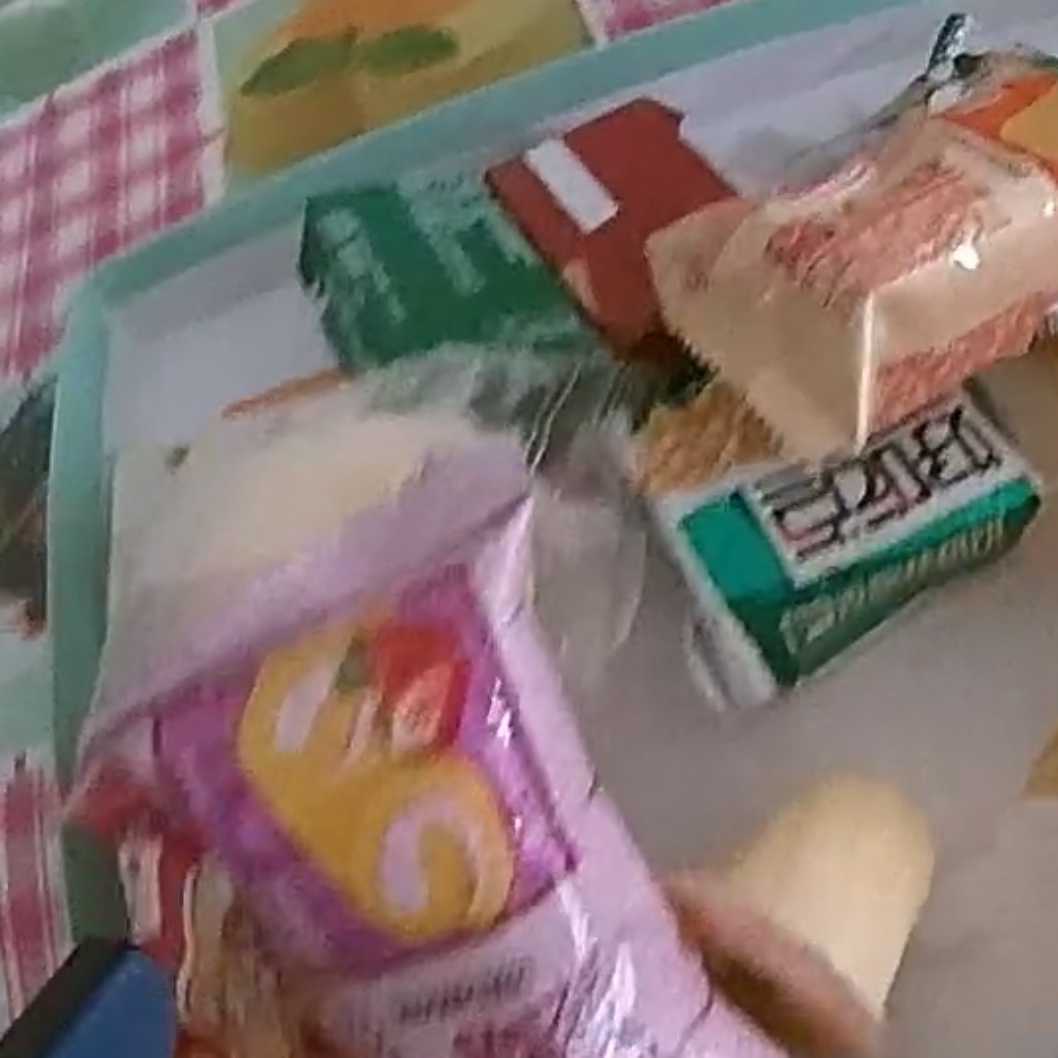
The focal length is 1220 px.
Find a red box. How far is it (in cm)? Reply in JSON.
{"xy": [608, 190], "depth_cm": 23.9}
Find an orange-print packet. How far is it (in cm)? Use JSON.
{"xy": [905, 269], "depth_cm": 16.7}
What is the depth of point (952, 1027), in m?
0.181
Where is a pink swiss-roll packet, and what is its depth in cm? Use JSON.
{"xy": [431, 841], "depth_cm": 13.3}
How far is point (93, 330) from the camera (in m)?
0.265
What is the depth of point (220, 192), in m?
0.312
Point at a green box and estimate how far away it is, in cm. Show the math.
Pixel: (845, 535)
Opposite edges: (694, 604), (1041, 485)
Apparent span = √((1041 - 694)² + (604 - 485)²) = 367 px
Actual span ≈ 6.0 cm
Depth = focal length × actual span / apparent span = 1220 × 6.0 / 367 = 19.9 cm
